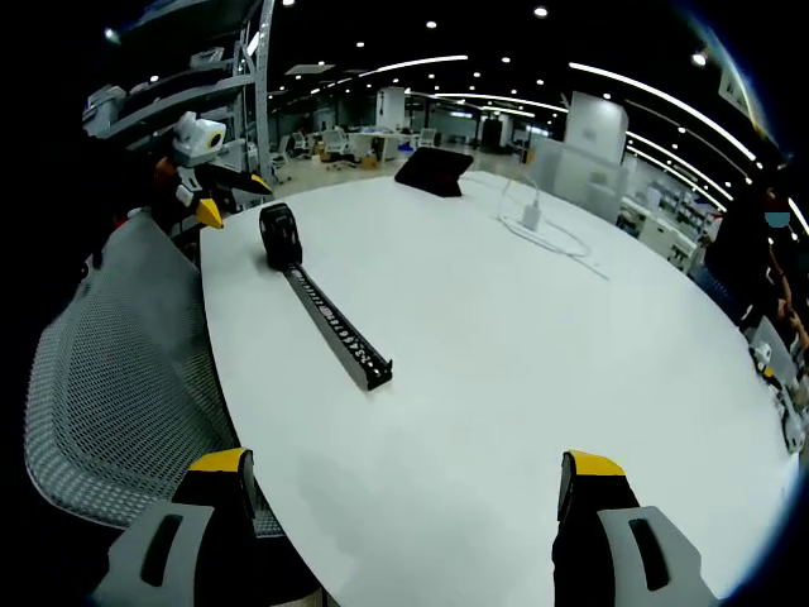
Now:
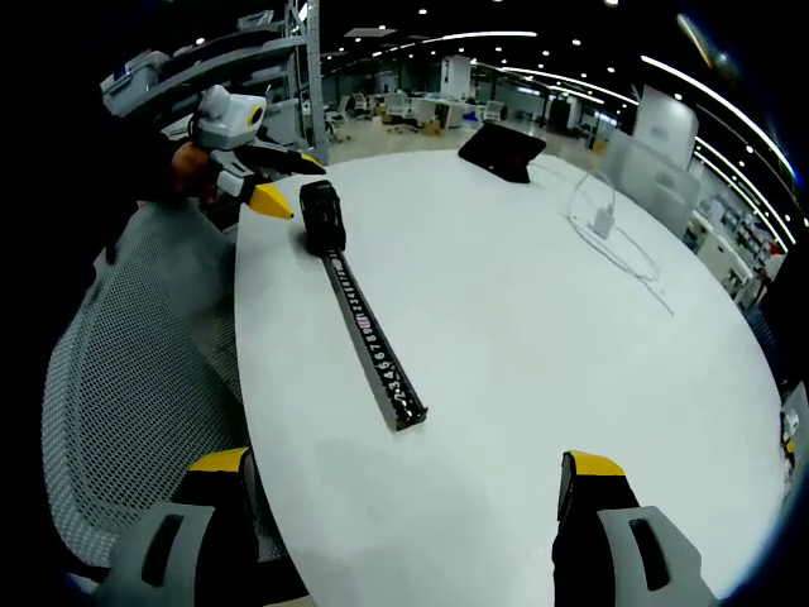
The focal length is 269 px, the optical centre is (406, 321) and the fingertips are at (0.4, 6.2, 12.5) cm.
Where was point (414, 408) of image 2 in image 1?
[380, 367]
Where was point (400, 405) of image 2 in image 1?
[368, 369]
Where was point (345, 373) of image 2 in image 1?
[320, 364]
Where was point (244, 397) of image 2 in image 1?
[226, 399]
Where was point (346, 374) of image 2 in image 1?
[321, 365]
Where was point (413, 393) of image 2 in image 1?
[379, 356]
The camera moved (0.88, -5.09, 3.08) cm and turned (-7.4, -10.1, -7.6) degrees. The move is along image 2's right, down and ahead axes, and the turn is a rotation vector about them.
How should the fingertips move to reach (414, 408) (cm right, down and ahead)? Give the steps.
Same point in image 1: (380, 367)
Lens distortion: small
Corrected for the turn = (380, 367) rotated by (7.4, 10.1, 7.6) degrees = (424, 331)
Shift in y = 331 − 408 = -77 px
Pixels from centre = 331 − 321 = 10 px
Depth = (focal length × move down − pixels from centre × move ahead) ÷ shift = (269 × (-5.09) − 10 × 3.08) ÷ (-77) = (-1369.21 − 30.8) ÷ (-77) = -1400.01 ÷ (-77) = 18.2 cm
Right of the camera ≈ 0.5 cm
Down from the camera ≈ 6.1 cm
From the fingertips = (right, down, depth) − fingertips = (0.5, 6.1, 18.2) − (0.4, 6.2, 12.5) = (0.1, -0.1, 5.7) cm
If I closed now, would that point be between the fingertips? no
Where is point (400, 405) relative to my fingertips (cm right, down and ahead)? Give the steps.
Same point in image 1: (368, 369)
Lens distortion: small
Corrected for the turn = (368, 369) rotated by (7.4, 10.1, 7.6) degrees = (412, 331)
Shift in y = 331 − 405 = -74 px
Pixels from centre = 331 − 321 = 10 px
Depth = (focal length × move down − pixels from centre × move ahead) ÷ shift = (269 × (-5.09) − 10 × 3.08) ÷ (-74) = (-1369.21 − 30.8) ÷ (-74) = -1400.01 ÷ (-74) = 18.9 cm
Right of the camera ≈ -0.5 cm
Down from the camera ≈ 6.1 cm
From the fingertips = (right, down, depth) − fingertips = (-0.5, 6.1, 18.9) − (0.4, 6.2, 12.5) = (-0.9, -0.1, 6.4) cm
If I closed now, would that point be between the fingertips? no
